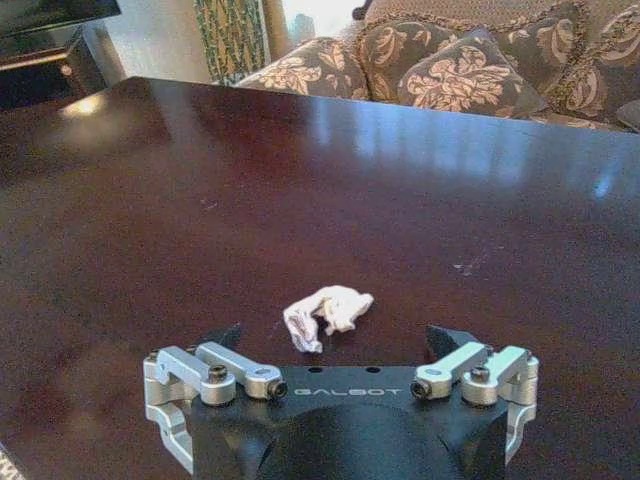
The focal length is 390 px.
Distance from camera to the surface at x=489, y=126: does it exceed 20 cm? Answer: yep
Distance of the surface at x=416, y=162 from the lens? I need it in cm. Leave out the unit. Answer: 35.9
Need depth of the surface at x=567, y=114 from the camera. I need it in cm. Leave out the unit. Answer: 113.8
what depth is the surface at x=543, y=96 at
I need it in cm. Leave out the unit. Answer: 118.4
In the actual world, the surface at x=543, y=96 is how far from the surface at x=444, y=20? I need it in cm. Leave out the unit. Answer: 42.1
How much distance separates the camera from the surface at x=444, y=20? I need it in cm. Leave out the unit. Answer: 131.3
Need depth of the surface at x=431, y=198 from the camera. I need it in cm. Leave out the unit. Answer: 31.7
